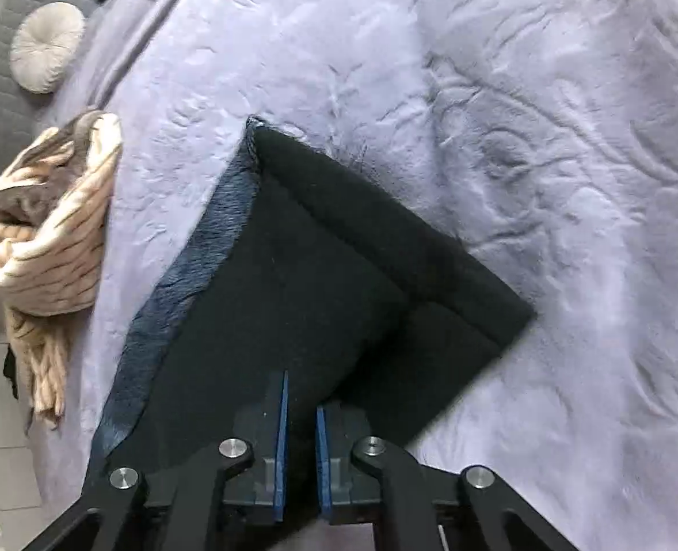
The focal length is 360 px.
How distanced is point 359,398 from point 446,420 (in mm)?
36

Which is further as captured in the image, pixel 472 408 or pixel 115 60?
pixel 115 60

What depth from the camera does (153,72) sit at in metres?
0.31

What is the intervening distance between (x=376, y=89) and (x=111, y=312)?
291mm

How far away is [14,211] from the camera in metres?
0.25

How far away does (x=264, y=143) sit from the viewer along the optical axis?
17.6 cm

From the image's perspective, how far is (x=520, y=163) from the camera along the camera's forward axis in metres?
0.11

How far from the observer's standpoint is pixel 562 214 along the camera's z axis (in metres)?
0.10

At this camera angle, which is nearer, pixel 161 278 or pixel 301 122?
pixel 301 122

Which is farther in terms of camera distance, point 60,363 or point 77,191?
point 60,363

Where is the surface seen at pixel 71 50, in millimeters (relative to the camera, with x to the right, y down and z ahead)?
(-872, -788, 756)

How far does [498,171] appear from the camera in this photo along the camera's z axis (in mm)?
118

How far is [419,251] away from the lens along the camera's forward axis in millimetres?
130

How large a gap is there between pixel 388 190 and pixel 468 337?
0.07 meters

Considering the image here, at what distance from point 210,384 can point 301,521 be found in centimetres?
8.8

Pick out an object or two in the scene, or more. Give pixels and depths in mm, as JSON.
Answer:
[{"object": "round cushion", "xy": [46, 46], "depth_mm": 717}, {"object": "pants", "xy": [342, 264], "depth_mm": 145}]

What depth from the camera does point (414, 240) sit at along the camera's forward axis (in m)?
0.13

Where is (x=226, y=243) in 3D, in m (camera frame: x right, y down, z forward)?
(-0.061, -0.018, 0.186)
